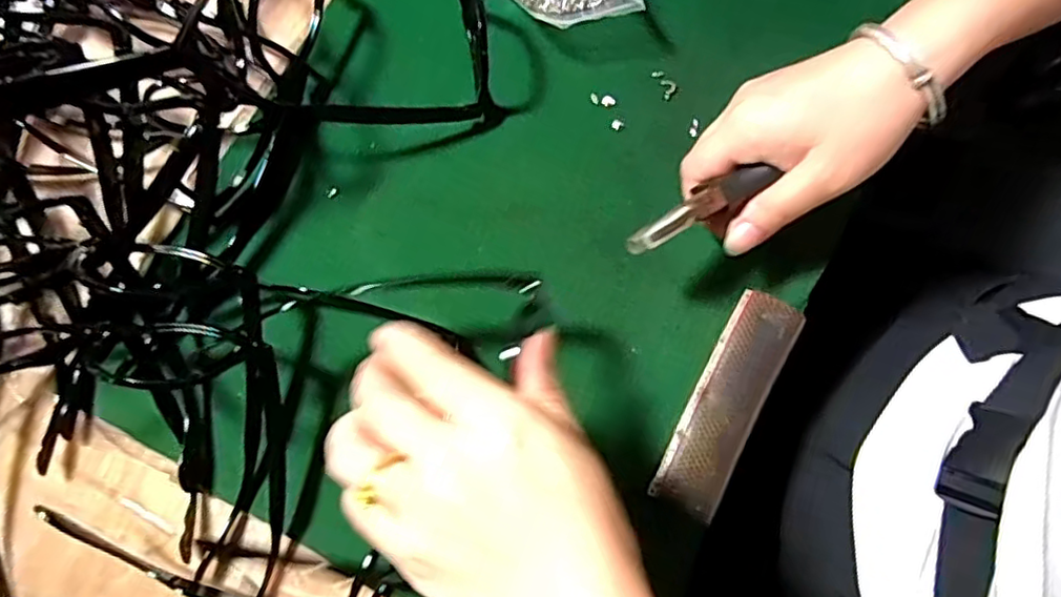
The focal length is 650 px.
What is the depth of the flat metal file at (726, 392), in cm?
33.2
